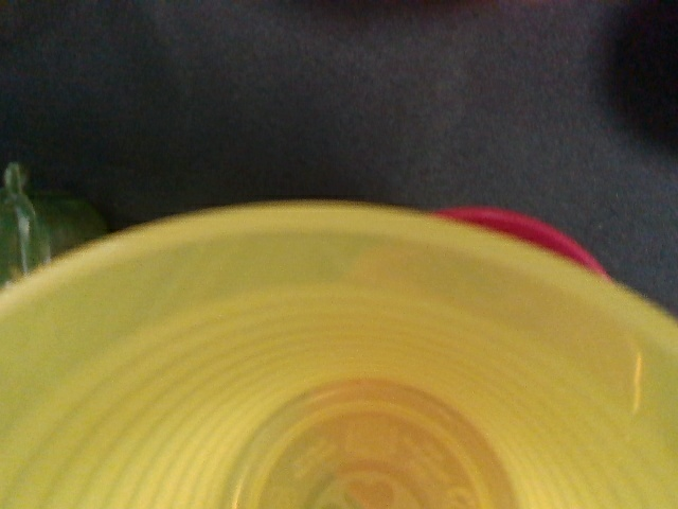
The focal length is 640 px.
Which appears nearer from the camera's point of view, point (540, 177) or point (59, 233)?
point (59, 233)

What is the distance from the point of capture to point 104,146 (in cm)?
23.1

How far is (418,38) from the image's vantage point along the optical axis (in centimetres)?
22.8

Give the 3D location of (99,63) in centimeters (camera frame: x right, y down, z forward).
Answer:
(-8.6, -6.8, 23.1)

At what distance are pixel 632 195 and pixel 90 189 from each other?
0.629 ft

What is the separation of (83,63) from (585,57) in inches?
6.96

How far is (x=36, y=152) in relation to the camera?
232mm

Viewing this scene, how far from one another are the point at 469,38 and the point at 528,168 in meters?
0.050

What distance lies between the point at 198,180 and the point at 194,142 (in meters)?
0.014

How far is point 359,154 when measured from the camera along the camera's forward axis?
23.0cm

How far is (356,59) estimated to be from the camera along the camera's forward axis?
0.750 ft

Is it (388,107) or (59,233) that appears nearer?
(59,233)

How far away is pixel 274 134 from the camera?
9.06 inches

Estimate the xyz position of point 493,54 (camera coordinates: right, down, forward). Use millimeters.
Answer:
(54, -70, 227)

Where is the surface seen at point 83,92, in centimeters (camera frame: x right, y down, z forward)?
(-9.1, -5.8, 23.1)

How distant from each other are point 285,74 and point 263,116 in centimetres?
1.7

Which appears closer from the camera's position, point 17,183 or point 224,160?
point 17,183

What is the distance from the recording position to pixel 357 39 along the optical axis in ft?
0.749

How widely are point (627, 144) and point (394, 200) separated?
83 millimetres

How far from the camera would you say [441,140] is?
0.751 feet

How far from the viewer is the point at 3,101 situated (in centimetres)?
23.2
